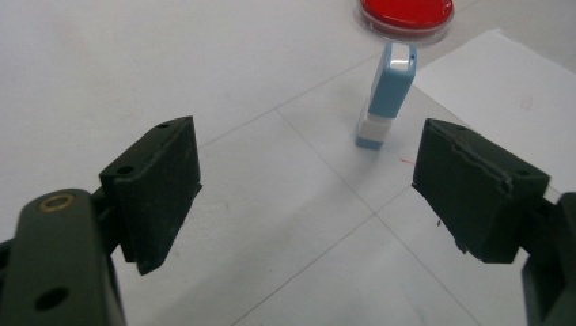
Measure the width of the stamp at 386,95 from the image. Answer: I'd put it at 16 mm.
